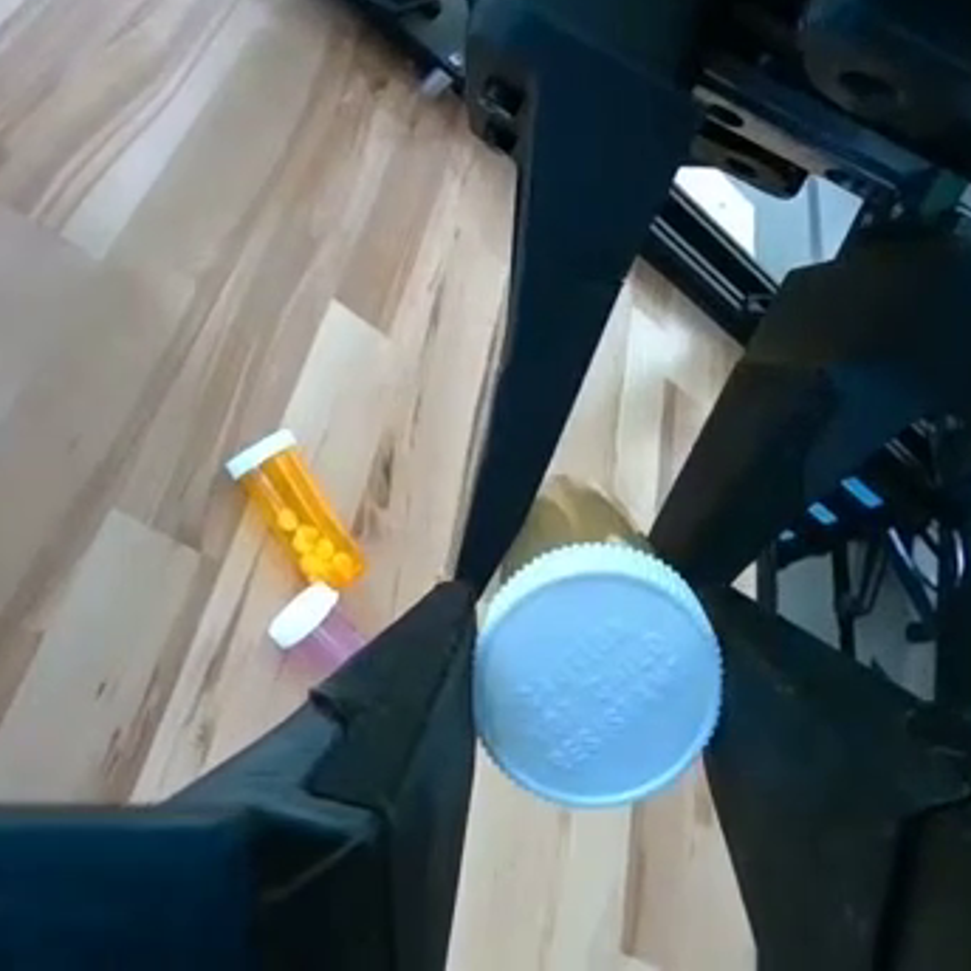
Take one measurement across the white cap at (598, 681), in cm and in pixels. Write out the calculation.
Real size ≈ 2.8 cm
Endpoints: (598, 543), (598, 805)
Apparent size = 805 − 543 = 262 px
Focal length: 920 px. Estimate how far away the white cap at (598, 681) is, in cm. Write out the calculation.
Distance from the camera = focal length × real size / apparent size = 920 × 2.8 / 262 = 9.8 cm
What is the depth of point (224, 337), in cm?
37.0
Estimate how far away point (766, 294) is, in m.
0.68
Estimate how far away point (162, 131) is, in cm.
39.0
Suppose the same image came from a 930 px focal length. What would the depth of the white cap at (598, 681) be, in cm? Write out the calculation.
Distance from the camera = focal length × real size / apparent size = 930 × 2.8 / 262 = 9.9 cm
